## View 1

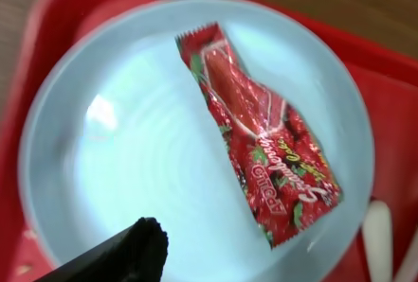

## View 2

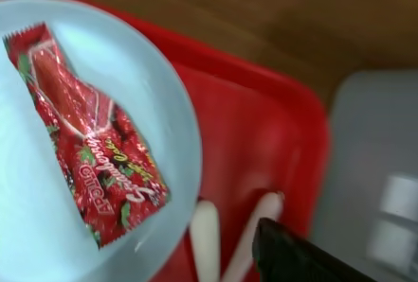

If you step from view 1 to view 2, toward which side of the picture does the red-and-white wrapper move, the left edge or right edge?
Left edge.
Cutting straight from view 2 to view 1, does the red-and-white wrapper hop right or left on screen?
Right.
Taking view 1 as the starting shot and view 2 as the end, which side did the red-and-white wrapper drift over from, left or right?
Right.
